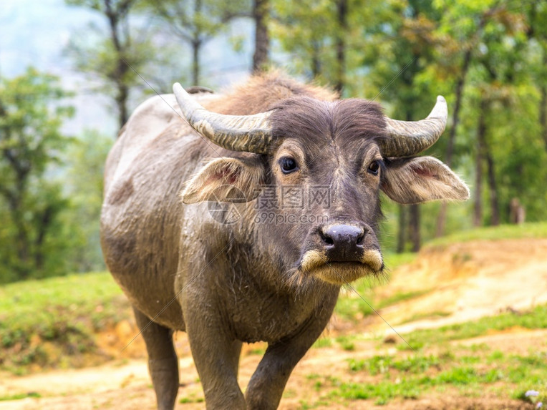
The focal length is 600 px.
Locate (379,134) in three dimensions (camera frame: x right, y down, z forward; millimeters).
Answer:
(654, -436, 3703)

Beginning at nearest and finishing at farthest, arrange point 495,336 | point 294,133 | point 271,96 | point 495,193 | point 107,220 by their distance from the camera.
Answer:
point 294,133, point 271,96, point 107,220, point 495,336, point 495,193

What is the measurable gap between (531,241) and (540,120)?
50.0ft

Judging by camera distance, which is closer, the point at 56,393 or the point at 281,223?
the point at 281,223

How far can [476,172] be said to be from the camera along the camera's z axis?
2288 cm

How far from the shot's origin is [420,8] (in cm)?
2347

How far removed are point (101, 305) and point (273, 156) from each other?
8.40 meters

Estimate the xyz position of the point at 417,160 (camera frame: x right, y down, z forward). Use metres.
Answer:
(0.95, -0.29, 3.98)

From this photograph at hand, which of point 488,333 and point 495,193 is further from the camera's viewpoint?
point 495,193

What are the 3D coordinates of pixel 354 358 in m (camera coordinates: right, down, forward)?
(0.99, 1.88, 7.37)

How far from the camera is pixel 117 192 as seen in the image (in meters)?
5.57

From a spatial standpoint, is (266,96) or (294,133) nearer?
(294,133)

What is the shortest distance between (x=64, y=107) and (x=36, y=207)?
4.43m

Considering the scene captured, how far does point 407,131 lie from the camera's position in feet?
12.6

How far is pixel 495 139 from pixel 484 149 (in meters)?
0.91

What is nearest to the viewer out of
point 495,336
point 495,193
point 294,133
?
point 294,133

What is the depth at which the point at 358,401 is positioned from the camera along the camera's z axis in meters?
5.78

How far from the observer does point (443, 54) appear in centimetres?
1829

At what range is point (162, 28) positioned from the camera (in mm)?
26054

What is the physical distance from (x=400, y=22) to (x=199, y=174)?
19495 millimetres

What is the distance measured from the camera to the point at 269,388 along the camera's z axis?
407cm

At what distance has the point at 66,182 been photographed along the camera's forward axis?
3970 cm

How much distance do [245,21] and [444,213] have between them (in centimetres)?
1222
